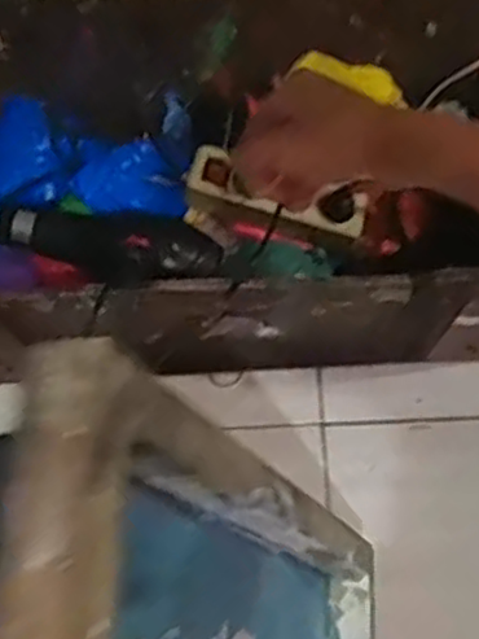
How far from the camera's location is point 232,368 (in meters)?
0.903

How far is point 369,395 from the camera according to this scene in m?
0.884

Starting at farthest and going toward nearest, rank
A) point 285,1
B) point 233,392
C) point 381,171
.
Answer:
point 233,392 → point 285,1 → point 381,171

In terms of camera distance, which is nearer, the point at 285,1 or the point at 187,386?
the point at 285,1

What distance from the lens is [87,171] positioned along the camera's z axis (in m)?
0.882

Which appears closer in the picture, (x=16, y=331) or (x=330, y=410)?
(x=16, y=331)

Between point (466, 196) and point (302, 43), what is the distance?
430 mm

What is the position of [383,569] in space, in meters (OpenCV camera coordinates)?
(0.145, 0.249, 0.856)

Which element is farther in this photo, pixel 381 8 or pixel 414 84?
pixel 414 84

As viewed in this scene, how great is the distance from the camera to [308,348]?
87.3 centimetres

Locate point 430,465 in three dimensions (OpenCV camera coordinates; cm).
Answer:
(19.8, 15.1, 87.9)

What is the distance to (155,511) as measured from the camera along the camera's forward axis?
0.429 m

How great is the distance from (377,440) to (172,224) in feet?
1.017

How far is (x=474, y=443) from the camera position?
2.887 ft

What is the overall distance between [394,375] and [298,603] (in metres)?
0.294

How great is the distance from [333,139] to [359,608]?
44.8 centimetres

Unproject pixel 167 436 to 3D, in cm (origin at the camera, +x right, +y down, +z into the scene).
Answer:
(-3.2, 5.1, 37.7)

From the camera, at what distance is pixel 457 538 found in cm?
87.0

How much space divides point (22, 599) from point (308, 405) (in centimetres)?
61.5

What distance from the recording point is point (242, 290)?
706 mm

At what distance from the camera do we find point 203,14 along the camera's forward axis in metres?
0.803

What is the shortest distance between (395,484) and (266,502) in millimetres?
418

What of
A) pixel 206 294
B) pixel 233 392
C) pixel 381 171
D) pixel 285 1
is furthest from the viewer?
pixel 233 392
